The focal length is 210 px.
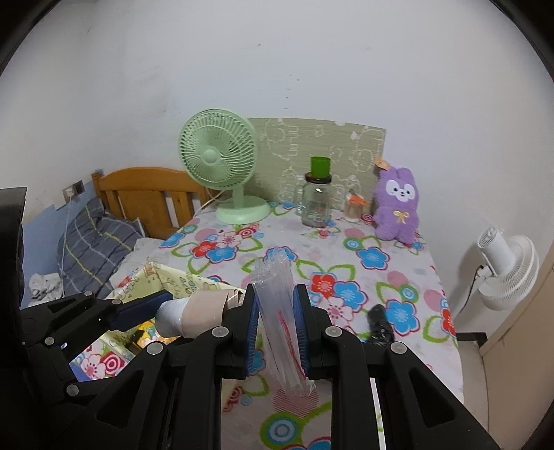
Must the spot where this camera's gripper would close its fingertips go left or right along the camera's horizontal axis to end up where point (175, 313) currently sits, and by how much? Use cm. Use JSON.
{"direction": "left", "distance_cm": 5.9}

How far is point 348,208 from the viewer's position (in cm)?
59.9

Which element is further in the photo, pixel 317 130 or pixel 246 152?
pixel 317 130

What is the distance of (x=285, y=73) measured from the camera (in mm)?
499

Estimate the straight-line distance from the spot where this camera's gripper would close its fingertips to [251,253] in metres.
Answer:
0.368

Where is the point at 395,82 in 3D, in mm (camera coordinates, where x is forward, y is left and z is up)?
(415, -342, 442)

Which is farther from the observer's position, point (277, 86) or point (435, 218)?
point (435, 218)

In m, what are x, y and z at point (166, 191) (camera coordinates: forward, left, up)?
(0.860, 0.493, 0.206)

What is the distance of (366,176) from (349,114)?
0.200 metres

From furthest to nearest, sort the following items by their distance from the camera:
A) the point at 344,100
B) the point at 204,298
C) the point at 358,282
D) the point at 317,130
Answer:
the point at 317,130 → the point at 344,100 → the point at 358,282 → the point at 204,298

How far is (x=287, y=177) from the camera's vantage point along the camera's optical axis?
687mm

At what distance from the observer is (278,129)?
0.608m

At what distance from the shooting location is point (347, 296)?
377 millimetres

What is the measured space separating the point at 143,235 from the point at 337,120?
1014 millimetres

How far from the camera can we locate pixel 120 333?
23.8 centimetres

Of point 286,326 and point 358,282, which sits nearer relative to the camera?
point 286,326

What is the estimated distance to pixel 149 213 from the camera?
0.938 metres

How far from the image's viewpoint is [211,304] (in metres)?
0.101

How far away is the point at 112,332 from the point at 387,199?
2.180ft

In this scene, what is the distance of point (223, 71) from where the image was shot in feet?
1.746

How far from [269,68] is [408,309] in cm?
72.6

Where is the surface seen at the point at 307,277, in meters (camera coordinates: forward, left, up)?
(0.421, -0.066, -0.082)

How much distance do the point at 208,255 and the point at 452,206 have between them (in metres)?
0.779

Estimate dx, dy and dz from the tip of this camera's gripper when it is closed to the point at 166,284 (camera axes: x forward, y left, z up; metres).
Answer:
(0.193, 0.184, -0.043)

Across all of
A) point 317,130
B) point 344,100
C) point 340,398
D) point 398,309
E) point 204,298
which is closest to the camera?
point 340,398

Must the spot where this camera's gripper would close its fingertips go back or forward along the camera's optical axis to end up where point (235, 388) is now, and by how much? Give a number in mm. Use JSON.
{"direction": "forward", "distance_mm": 106}

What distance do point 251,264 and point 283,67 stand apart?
572mm
